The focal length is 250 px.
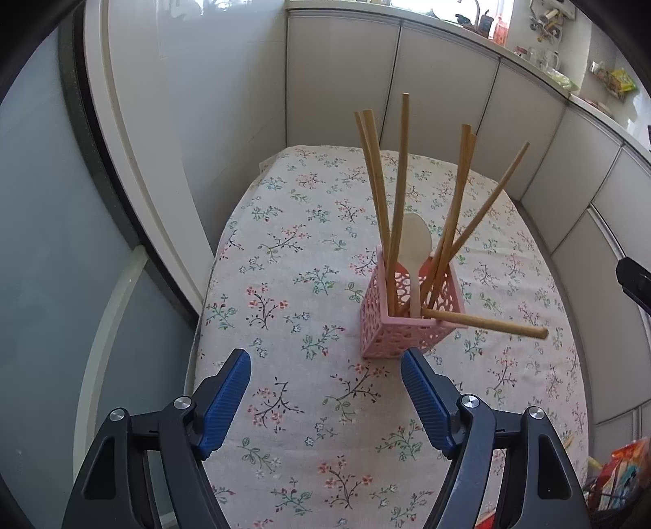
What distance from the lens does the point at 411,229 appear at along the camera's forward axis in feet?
0.640

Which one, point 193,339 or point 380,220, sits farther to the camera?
point 193,339

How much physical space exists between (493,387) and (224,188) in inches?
26.07

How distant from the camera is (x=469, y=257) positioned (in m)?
0.376

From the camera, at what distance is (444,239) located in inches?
8.14

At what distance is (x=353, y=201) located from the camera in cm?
42.3

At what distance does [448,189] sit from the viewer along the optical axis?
48.0 centimetres

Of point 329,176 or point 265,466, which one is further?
point 329,176

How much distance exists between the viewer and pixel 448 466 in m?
0.199

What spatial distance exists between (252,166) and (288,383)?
2.215ft

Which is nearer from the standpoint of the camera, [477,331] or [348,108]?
[477,331]

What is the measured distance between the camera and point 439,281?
22.2 centimetres

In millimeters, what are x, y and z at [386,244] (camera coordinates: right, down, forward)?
(49, -34, 201)

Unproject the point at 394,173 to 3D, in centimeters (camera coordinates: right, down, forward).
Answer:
(14.4, -24.0, 48.3)

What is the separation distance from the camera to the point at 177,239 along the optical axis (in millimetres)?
211

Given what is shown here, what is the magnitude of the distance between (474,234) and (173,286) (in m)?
0.482

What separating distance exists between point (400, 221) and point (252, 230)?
234mm

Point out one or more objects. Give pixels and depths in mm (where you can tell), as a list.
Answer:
- colourful packet (622,472)
- tabletop (284,447): 207 mm
